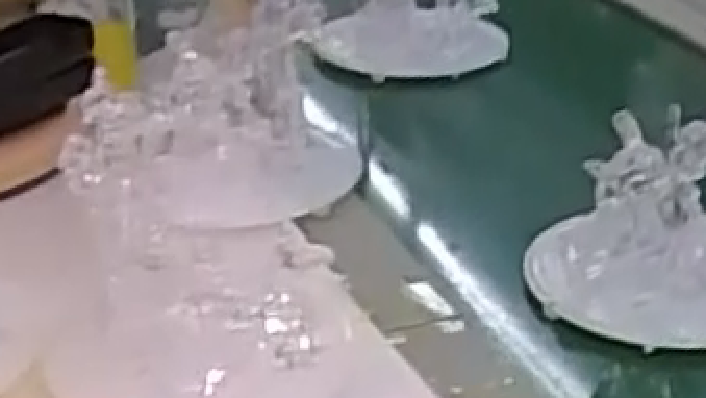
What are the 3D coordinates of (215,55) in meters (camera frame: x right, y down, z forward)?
(-0.066, -0.069, 0.647)

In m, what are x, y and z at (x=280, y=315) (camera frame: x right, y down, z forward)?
(-0.030, 0.048, 0.560)

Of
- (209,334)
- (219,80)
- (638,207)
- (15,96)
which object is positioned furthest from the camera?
(15,96)

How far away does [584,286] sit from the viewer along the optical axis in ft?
2.043

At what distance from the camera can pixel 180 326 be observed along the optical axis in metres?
0.529

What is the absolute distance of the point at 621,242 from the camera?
603mm

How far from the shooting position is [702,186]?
22.57 inches

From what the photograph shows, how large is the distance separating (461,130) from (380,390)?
0.423 meters

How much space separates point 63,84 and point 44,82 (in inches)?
0.59

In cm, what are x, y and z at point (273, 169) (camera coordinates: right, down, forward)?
(-4.2, -1.6, 72.1)

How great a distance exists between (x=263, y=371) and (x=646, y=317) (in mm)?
183

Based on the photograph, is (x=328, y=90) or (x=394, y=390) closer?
(x=394, y=390)

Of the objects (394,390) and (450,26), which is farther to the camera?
(450,26)

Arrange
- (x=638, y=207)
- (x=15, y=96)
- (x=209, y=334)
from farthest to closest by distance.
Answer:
(x=15, y=96), (x=638, y=207), (x=209, y=334)

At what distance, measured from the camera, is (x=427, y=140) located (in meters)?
0.941

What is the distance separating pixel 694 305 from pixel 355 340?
0.483 ft

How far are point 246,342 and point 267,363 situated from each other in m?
0.013

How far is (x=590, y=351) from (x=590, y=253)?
1.73 inches

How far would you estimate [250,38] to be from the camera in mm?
651

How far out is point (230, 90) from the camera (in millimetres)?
674

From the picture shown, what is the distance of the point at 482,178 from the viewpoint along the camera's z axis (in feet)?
3.218

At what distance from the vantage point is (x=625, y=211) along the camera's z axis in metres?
0.590
